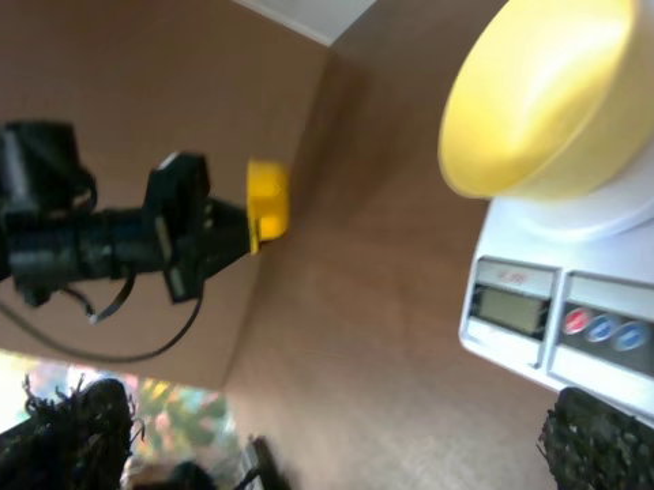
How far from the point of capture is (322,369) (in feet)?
1.728

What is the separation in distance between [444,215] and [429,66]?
0.712ft

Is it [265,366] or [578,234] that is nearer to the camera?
[578,234]

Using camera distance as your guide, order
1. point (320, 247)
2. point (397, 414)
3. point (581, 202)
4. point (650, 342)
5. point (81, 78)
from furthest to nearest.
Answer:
point (81, 78) → point (320, 247) → point (397, 414) → point (581, 202) → point (650, 342)

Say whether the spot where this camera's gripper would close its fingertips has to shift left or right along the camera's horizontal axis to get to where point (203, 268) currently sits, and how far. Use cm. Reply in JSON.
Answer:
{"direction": "left", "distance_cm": 10.1}

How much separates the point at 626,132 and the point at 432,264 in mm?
215

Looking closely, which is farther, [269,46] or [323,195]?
[269,46]

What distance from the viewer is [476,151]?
0.847 feet

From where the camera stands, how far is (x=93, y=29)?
2.809 feet

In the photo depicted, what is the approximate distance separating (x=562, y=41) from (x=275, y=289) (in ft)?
2.116

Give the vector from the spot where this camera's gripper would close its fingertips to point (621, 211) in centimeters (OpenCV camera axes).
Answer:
(13.1, -5.0, 10.0)

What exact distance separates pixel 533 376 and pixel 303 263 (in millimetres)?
498

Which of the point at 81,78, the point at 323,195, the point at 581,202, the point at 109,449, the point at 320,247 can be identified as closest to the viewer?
the point at 109,449

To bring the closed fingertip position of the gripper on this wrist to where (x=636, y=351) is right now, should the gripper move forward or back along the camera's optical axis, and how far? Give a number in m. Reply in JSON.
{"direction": "forward", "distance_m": 0.092}

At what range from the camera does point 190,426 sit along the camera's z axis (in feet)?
8.153

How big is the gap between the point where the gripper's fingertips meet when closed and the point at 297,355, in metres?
0.531

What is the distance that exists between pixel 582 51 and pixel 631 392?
17.2 cm

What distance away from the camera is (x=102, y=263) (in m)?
0.339

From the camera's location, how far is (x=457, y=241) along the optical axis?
0.360 m

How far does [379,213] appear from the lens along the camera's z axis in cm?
51.0

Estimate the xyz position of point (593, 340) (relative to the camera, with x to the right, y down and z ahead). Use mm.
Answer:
(129, 46, 207)

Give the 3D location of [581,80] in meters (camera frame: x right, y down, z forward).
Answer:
(0.136, -0.088, 0.229)

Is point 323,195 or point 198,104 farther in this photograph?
point 198,104

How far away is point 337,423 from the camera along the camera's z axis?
0.453m

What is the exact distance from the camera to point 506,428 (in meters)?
0.261

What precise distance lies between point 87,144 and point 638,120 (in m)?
0.916

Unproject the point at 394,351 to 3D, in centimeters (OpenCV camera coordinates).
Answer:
(6.1, 9.6, 39.6)
